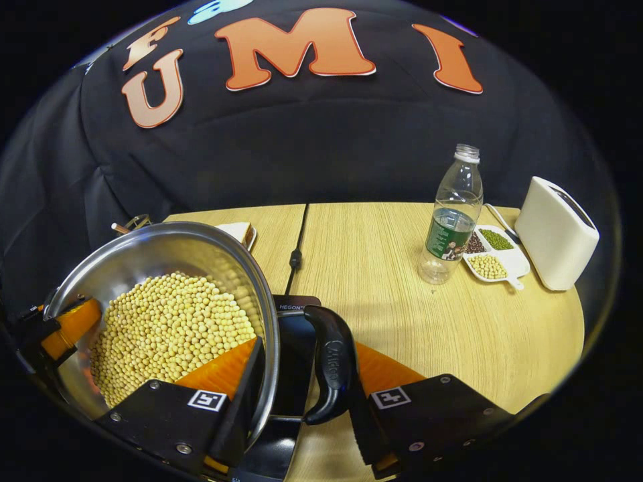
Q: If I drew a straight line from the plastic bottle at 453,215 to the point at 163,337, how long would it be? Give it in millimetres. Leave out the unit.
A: 337
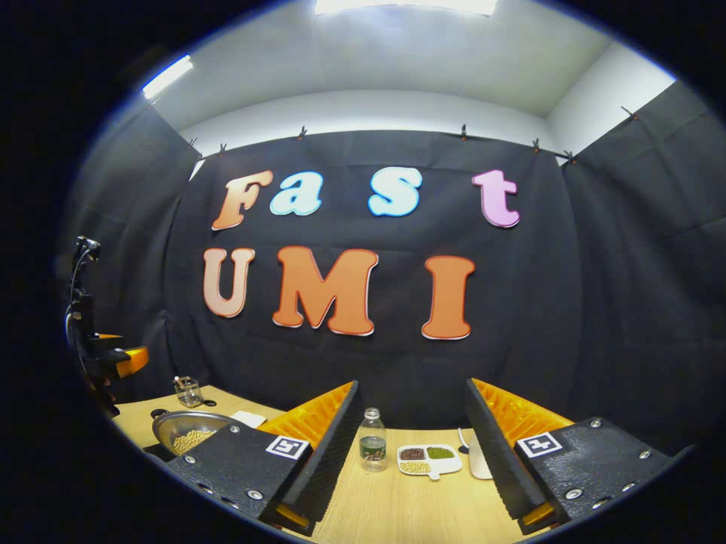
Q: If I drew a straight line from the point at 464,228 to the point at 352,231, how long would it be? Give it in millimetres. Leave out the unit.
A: 338
